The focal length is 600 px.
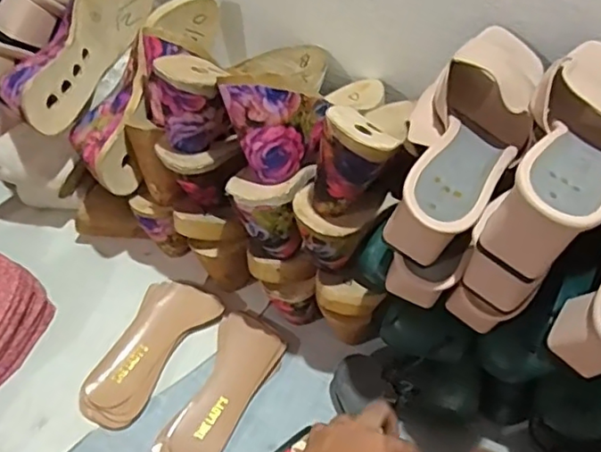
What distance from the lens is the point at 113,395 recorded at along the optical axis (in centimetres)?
58.2

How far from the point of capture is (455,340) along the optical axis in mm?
526

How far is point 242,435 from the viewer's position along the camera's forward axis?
0.58 m

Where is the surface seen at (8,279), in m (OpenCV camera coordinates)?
(-0.293, 0.053, 0.599)

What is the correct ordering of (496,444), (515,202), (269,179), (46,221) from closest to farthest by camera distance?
(515,202), (269,179), (496,444), (46,221)

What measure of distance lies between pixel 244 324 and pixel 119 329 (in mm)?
130

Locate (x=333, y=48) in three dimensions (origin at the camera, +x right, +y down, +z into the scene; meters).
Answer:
(0.036, -0.196, 0.659)

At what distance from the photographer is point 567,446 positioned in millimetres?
545

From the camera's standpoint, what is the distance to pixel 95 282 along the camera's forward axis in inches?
26.37

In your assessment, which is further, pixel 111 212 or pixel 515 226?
pixel 111 212

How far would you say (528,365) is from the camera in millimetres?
481

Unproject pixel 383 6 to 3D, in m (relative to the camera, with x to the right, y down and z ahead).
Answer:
(0.081, -0.212, 0.579)

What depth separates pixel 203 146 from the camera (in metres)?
0.55

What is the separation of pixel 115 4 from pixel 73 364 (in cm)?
39.3

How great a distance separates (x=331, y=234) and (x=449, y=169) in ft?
0.35

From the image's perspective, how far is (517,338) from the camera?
0.49 m

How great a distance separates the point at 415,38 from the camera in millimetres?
581

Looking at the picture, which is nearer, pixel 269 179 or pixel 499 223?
pixel 499 223

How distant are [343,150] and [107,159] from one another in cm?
27.6

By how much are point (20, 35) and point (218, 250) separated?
0.32 metres

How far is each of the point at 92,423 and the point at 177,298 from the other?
0.14 m

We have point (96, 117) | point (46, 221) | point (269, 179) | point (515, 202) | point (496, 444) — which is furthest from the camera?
point (46, 221)

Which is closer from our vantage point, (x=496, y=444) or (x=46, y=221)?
(x=496, y=444)
